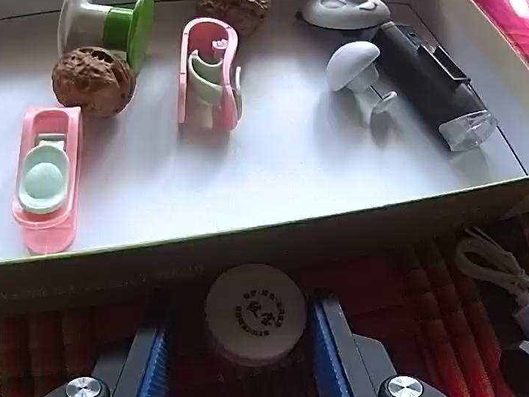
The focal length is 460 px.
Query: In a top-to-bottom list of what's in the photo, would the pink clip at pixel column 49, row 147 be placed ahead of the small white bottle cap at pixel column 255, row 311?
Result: Yes
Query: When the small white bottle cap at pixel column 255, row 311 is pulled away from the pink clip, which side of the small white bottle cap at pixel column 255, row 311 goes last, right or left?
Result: Left
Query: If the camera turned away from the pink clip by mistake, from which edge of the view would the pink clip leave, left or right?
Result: Left
